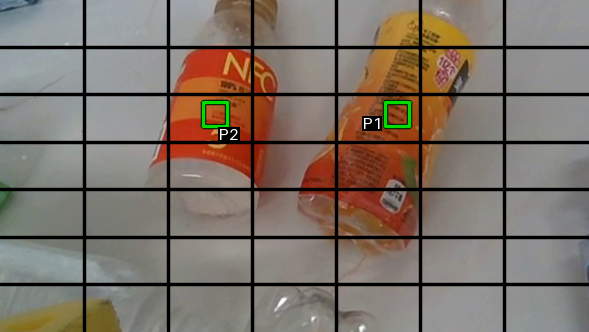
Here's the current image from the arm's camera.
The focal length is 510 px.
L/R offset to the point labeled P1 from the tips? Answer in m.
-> 0.015 m to the right.
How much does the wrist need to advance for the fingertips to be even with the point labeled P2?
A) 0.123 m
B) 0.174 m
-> B
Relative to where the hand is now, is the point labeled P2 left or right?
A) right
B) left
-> B
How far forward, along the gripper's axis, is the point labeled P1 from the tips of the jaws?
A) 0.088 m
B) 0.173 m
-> B
